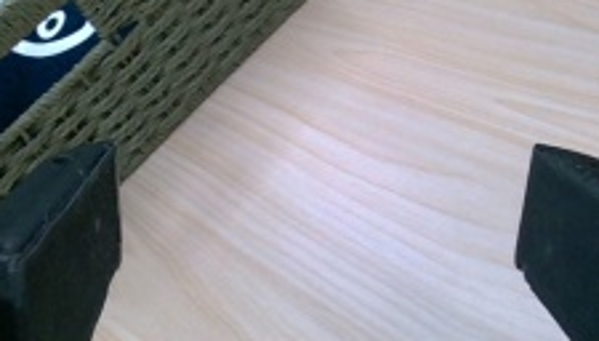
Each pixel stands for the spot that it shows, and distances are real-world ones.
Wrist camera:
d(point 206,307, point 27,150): 11.4 centimeters.
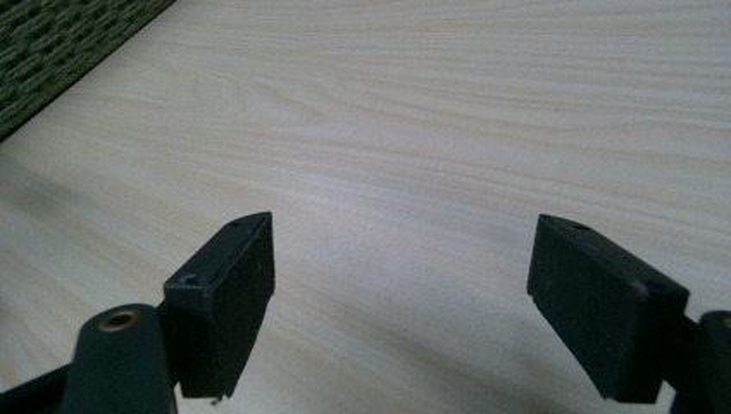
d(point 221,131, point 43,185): 12.5 centimeters.
